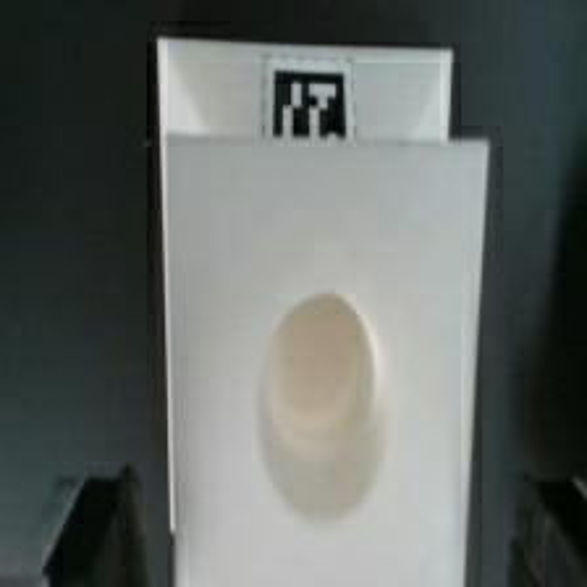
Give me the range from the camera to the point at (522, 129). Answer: 0.137 metres
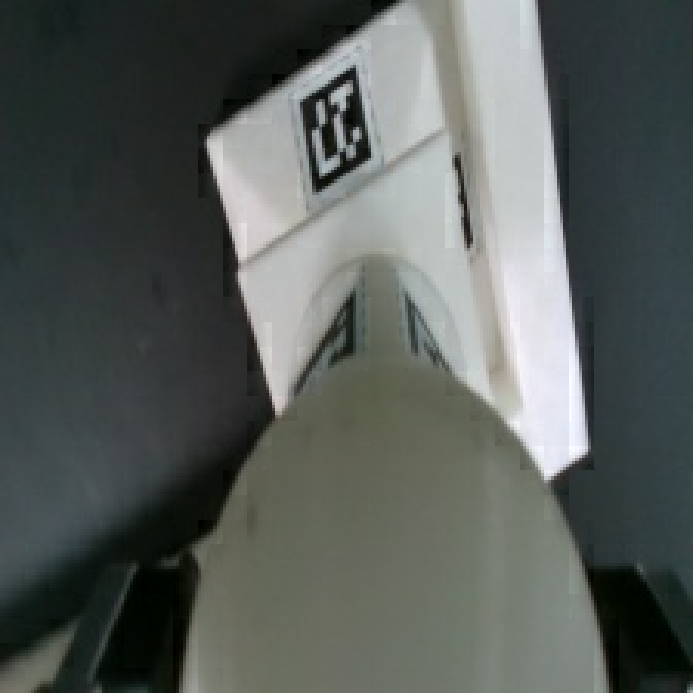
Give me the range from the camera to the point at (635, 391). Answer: 0.205 metres
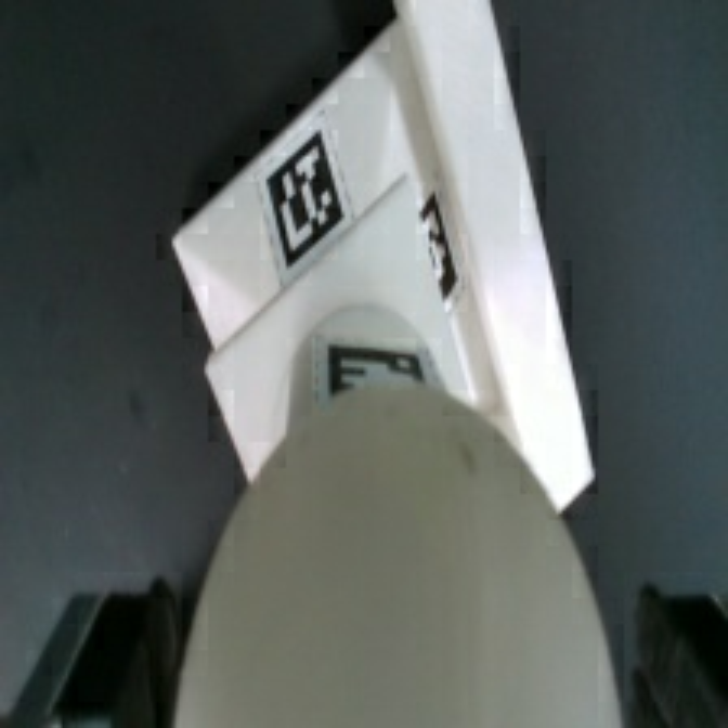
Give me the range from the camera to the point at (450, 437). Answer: 0.068 metres
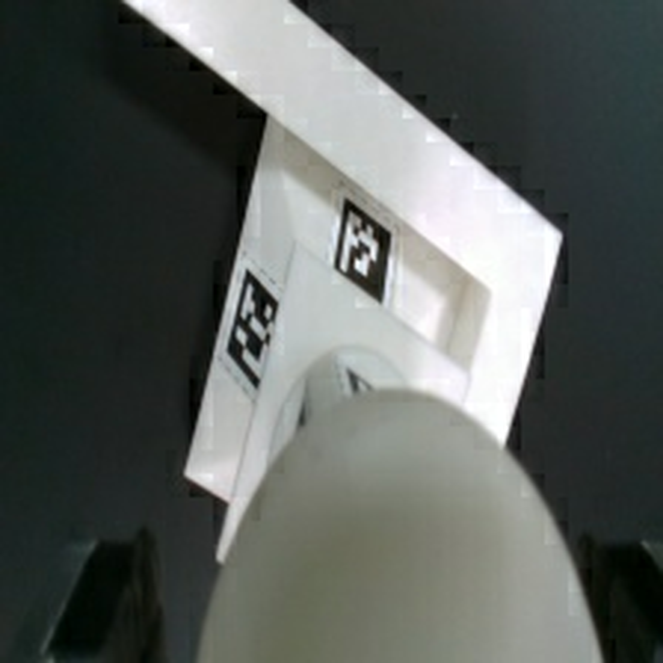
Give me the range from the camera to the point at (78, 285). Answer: 0.179 metres
